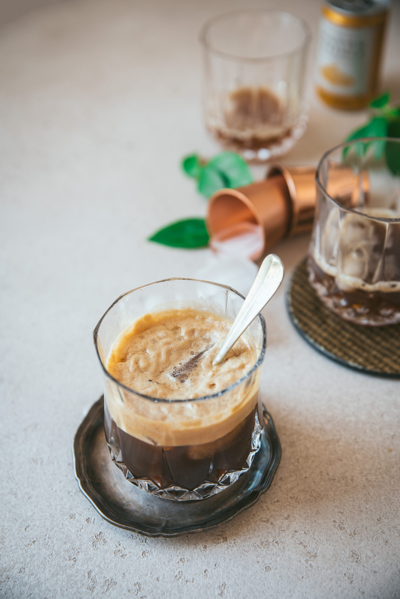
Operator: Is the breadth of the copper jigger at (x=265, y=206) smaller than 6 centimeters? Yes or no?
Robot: Yes.
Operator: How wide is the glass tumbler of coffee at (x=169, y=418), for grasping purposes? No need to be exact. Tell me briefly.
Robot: roughly 8 centimeters
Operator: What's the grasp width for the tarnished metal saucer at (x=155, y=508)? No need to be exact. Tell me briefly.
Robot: About 10 centimeters.
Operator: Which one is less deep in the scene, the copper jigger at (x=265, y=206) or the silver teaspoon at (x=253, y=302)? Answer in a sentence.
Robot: I'd say the silver teaspoon.
